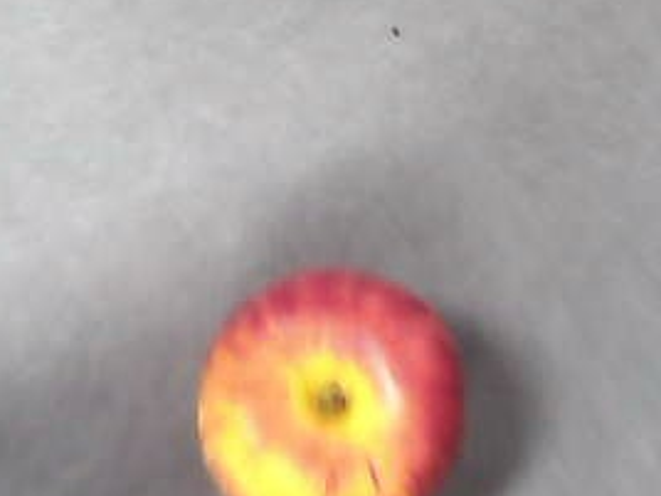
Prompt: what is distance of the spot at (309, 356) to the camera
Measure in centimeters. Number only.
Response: 28.8

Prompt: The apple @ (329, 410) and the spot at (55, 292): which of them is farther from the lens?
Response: spot at (55, 292)

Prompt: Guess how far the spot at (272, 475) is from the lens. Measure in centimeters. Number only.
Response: 28.0

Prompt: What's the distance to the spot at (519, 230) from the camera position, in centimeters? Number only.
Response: 36.2

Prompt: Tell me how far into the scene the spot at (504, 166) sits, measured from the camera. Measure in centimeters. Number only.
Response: 37.2

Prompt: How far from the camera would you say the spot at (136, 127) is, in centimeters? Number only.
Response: 39.5

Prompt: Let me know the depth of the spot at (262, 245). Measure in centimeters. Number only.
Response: 37.1

